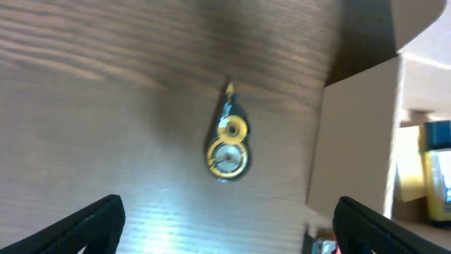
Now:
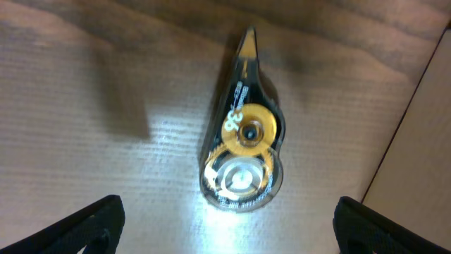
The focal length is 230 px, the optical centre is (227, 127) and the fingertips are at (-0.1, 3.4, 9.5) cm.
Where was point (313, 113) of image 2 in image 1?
[267, 126]
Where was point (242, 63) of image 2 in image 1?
[227, 95]
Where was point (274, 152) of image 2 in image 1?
[246, 142]
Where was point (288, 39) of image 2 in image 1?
[249, 88]
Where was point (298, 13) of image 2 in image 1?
[252, 77]
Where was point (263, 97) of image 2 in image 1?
[239, 112]
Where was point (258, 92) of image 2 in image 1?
[237, 109]
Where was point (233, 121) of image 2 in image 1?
[223, 123]
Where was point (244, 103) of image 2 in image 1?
[229, 114]
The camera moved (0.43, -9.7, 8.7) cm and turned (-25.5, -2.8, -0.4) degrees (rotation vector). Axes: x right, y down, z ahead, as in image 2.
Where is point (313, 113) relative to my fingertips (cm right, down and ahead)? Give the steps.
Match in image 1: (267, 126)
Lens distortion: small
Corrected for the turn = (267, 126) rotated by (25.5, 2.8, 0.4) degrees = (284, 16)
Shift in y = 16 - 113 = -97 px
Pixels from centre = 16 - 127 = -111 px
Depth = (focal length * move down - pixels from centre * move ahead) / shift = (230 * (-9.7) - (-111) * 8.7) / (-97) = (-2231 - (-965.7)) / (-97) = -1265.3 / (-97) = 13.0 cm
Right of the camera = (x - centre x) * depth / focal length = (313 - 227) * 13.0 / 230 = 4.9 cm
Down from the camera = (y - centre y) * depth / focal length = (113 - 127) * 13.0 / 230 = -0.8 cm
From the fingertips = (right, down, depth) - fingertips = (4.9, -0.8, 13.0) - (-0.1, 3.4, 9.5) = (5.0, -4.2, 3.5) cm
Between the fingers? no
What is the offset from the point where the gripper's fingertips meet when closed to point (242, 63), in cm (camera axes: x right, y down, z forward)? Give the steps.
Match in image 1: (227, 95)
Lens distortion: small
Corrected for the turn = (227, 95) rotated by (25.5, 2.8, 0.4) degrees = (240, -25)
Shift in y = -25 - 63 = -88 px
Pixels from centre = -25 - 127 = -152 px
Depth = (focal length * move down - pixels from centre * move ahead) / shift = (230 * (-9.7) - (-152) * 8.7) / (-88) = (-2231 - (-1322.4)) / (-88) = -908.6 / (-88) = 10.3 cm
Right of the camera = (x - centre x) * depth / focal length = (242 - 227) * 10.3 / 230 = 0.7 cm
Down from the camera = (y - centre y) * depth / focal length = (63 - 127) * 10.3 / 230 = -2.9 cm
From the fingertips = (right, down, depth) - fingertips = (0.7, -2.9, 10.3) - (-0.1, 3.4, 9.5) = (0.8, -6.3, 0.8) cm
Between the fingers? no
